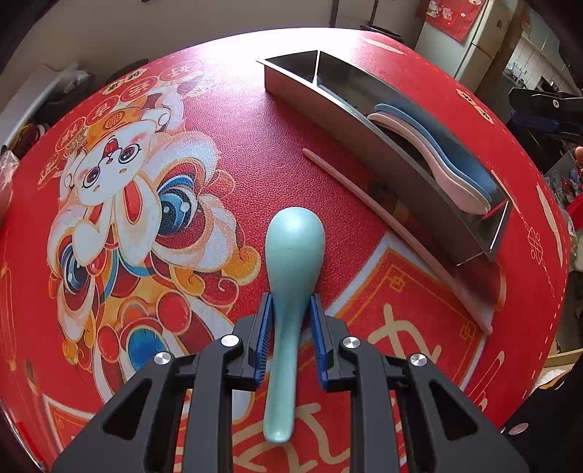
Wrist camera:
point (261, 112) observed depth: 19.8 centimeters
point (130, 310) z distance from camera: 12.1 centimeters
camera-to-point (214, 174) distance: 16.5 centimeters
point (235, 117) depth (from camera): 19.3 centimeters
